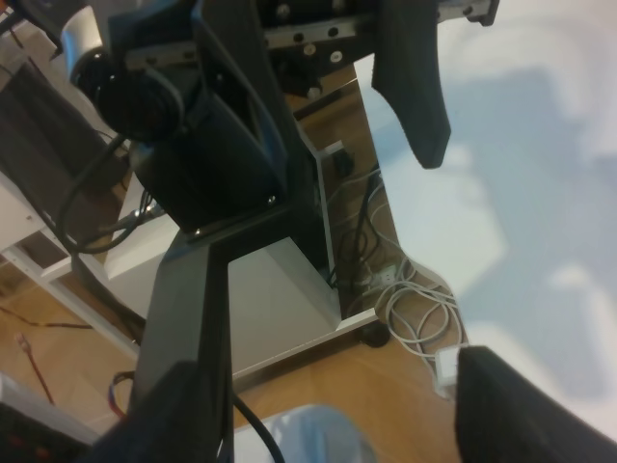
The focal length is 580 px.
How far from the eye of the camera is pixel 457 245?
1.337 feet

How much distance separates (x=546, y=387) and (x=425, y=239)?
146 mm

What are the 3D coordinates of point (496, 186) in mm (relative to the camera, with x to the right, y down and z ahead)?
(140, -36, 431)

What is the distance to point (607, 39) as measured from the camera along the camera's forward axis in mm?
487

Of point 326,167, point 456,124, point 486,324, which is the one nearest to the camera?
point 486,324

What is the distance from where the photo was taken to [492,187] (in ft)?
1.417

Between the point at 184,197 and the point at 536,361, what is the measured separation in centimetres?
28.7

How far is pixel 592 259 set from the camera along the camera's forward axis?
1.146 feet

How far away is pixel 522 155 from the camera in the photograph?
0.440 m

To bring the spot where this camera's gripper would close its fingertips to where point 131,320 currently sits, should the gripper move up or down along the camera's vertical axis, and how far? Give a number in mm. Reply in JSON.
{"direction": "down", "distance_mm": 136}

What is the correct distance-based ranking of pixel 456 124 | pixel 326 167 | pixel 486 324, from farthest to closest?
pixel 326 167 > pixel 456 124 > pixel 486 324

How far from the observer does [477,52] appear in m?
0.570

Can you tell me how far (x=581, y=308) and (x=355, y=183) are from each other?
4.380 feet

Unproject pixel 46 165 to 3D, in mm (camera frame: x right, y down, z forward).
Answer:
(-467, -125, 1053)

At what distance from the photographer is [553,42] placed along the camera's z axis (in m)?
0.519

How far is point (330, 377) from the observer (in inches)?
46.46

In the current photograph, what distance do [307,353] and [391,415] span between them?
0.262 metres

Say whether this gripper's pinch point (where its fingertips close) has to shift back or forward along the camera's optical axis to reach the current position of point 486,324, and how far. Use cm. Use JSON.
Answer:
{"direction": "forward", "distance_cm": 23.3}

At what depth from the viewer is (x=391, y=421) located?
104.6 cm

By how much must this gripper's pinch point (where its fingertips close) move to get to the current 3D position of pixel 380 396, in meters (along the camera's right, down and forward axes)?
(0.134, 0.272, 0.974)

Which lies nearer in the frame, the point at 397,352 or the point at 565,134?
the point at 565,134

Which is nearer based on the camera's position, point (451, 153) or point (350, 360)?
point (451, 153)

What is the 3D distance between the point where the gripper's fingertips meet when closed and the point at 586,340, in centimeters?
24.7

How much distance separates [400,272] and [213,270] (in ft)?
2.931

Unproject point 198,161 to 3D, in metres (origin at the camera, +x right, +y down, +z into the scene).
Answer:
(-0.084, -0.057, 0.449)

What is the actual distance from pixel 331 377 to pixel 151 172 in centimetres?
81.7

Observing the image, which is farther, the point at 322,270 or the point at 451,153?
the point at 322,270
